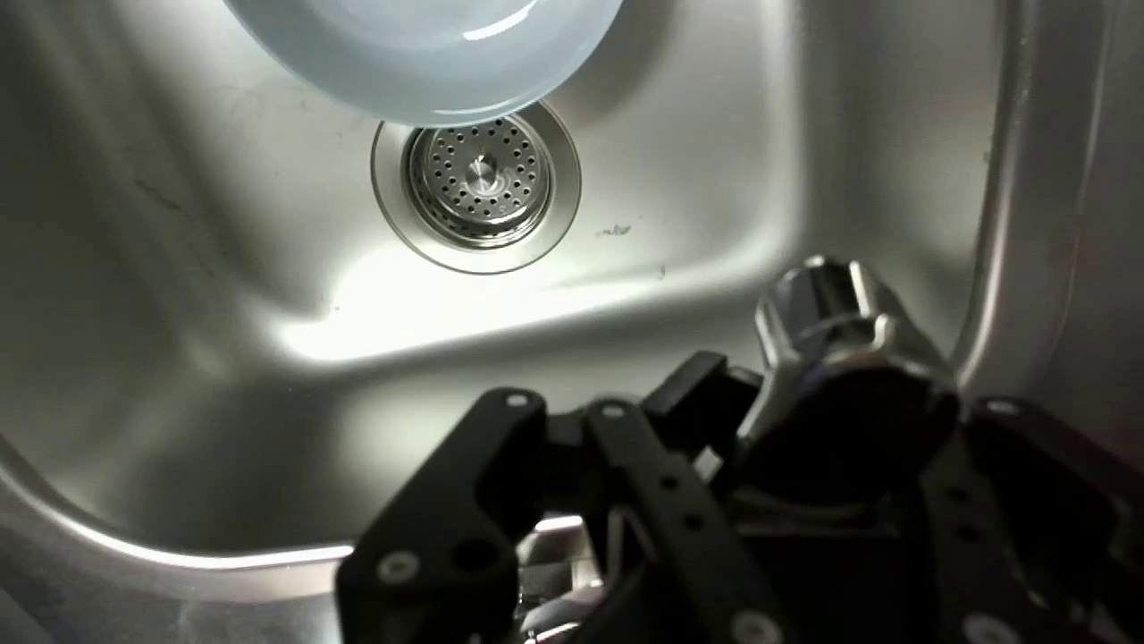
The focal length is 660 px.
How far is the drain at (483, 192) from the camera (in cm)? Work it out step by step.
Real span: about 12.6 cm
Edges: (379, 205), (581, 181)
Apparent span = sqrt((581 - 379)^2 + (205 - 181)^2) = 203 px
Depth = focal length * real span / apparent span = 660 * 12.6 / 203 = 41.0 cm
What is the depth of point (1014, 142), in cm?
21.8
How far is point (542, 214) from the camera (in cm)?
40.8
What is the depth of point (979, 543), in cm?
8.4
